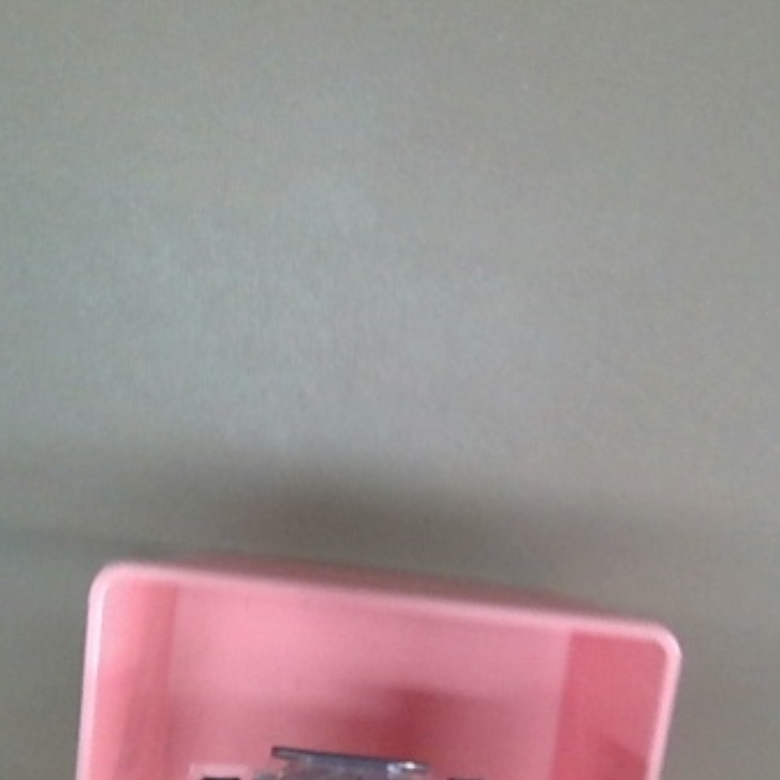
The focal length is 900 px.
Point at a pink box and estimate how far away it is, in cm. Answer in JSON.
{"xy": [221, 660], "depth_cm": 28.2}
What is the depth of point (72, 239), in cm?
26.9
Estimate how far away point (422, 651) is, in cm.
28.6
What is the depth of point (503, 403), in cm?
28.3
